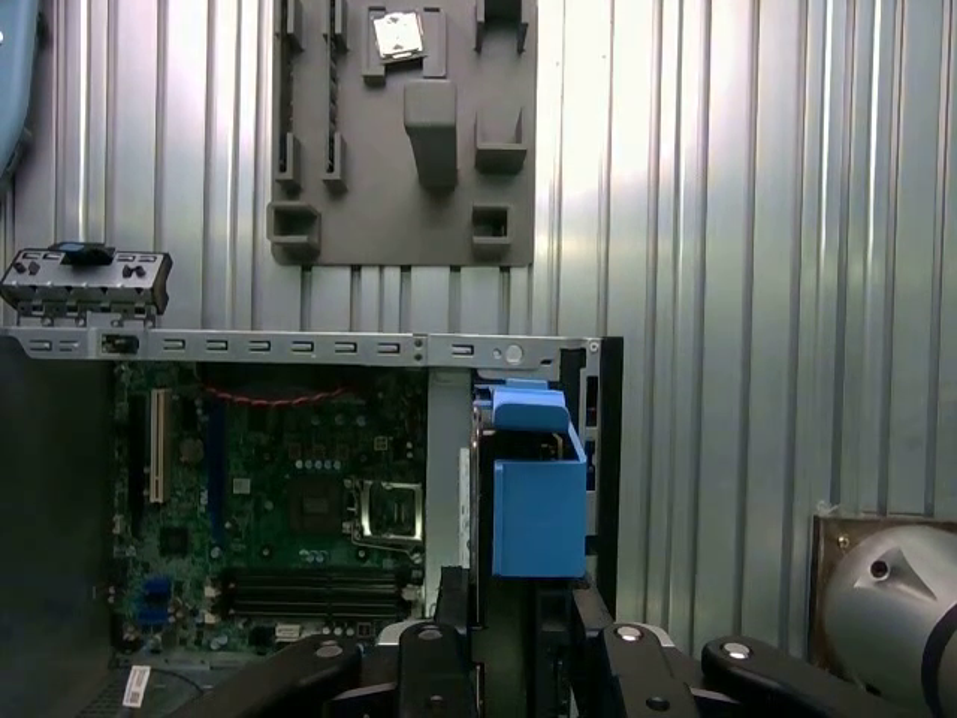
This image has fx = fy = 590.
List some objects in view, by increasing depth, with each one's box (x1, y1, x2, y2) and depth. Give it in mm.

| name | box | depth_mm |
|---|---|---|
| blue plastic object | [490, 381, 586, 579] | 125 |
| blue plastic latch | [492, 380, 570, 432] | 127 |
| metal bracket | [0, 316, 601, 380] | 299 |
| silver cylindrical device | [824, 527, 957, 717] | 428 |
| blue plastic object | [142, 576, 172, 597] | 449 |
| blue plastic object | [136, 607, 169, 627] | 452 |
| blue plastic object | [205, 401, 227, 544] | 452 |
| silver CPU chip | [374, 12, 425, 61] | 453 |
| green motherboard | [108, 363, 426, 654] | 455 |

